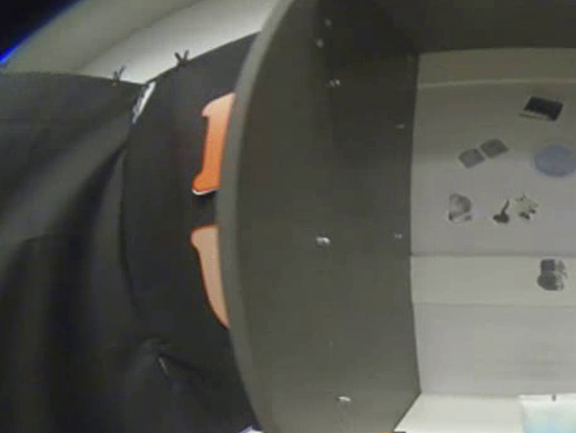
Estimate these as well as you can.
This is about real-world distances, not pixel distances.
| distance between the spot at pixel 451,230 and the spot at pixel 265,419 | 36.4 cm. |
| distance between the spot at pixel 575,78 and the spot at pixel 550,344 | 40.5 cm. |
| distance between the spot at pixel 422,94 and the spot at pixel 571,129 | 20.8 cm. |
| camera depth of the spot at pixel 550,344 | 41.0 cm. |
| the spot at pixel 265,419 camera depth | 25.1 cm. |
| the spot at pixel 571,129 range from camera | 41.7 cm. |
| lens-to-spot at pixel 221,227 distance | 25.9 cm. |
